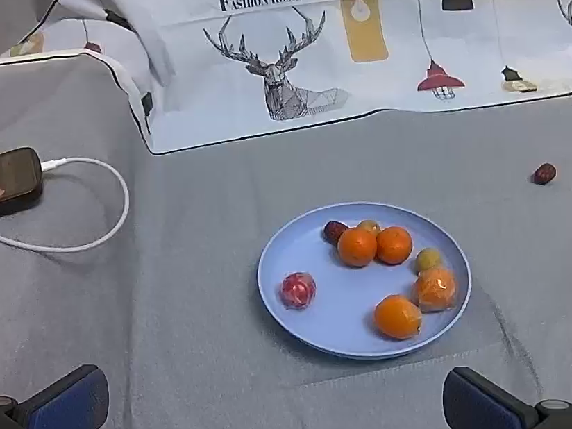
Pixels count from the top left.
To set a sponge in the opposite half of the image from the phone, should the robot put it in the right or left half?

right

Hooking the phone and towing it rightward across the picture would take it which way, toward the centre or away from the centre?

toward the centre

